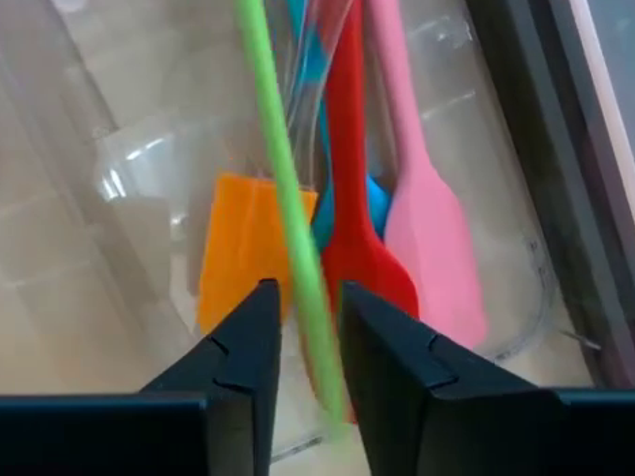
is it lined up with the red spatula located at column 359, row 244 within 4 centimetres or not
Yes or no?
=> yes
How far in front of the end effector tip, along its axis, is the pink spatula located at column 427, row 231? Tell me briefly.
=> That'd be 4.4 centimetres.
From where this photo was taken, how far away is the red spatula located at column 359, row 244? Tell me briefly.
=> The depth is 14.1 centimetres.
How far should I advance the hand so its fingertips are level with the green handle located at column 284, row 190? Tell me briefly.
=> I'd say 3.6 centimetres.
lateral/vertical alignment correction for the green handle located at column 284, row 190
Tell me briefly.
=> Adjust 0.8 centimetres to the left and 1.8 centimetres up.
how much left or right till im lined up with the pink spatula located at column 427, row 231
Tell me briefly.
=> For the pink spatula located at column 427, row 231: 4.1 centimetres to the right.
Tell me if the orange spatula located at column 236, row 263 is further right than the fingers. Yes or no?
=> no
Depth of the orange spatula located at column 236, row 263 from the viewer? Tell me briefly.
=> Approximately 14.3 centimetres.
